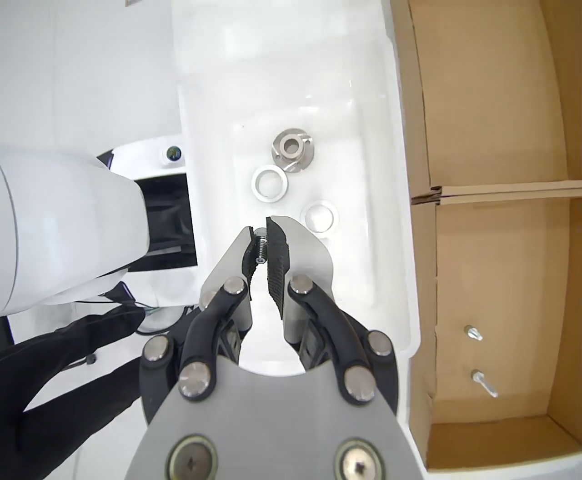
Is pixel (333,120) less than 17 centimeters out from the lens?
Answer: no
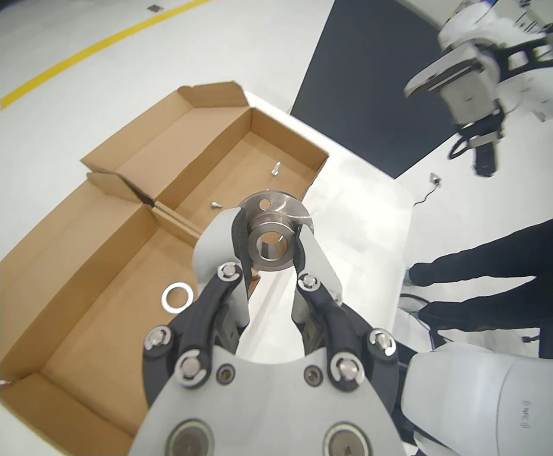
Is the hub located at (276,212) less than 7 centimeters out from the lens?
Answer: no
